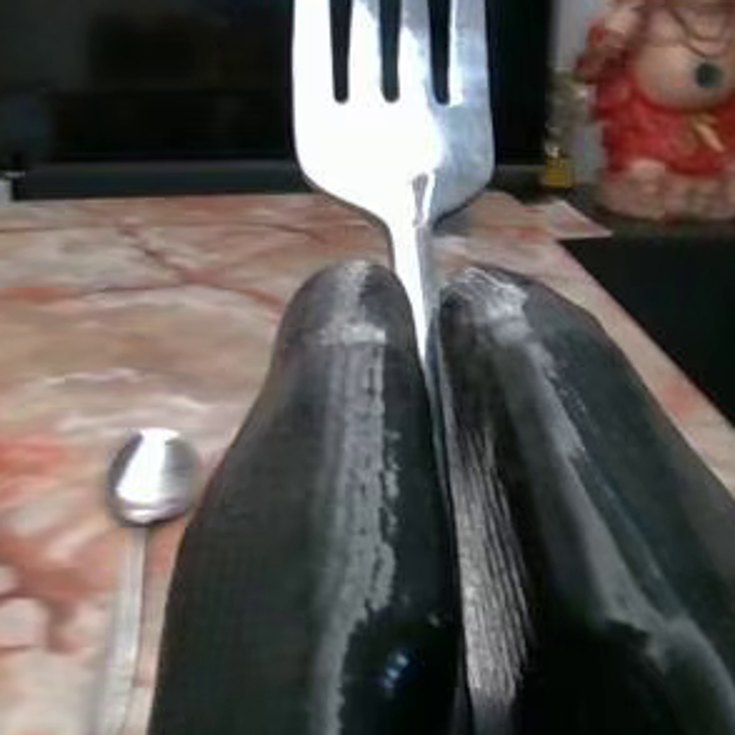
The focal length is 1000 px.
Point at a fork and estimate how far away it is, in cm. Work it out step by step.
Location: (406, 161)
Edge pixels: (293, 111), (488, 111)
Apparent size = 488 - 293 = 195 px
True size ≈ 2.4 cm
Depth = focal length * true size / apparent size = 1000 * 2.4 / 195 = 12.3 cm
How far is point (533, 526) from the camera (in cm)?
6.5
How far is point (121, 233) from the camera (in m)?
0.886
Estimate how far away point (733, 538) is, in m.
0.063
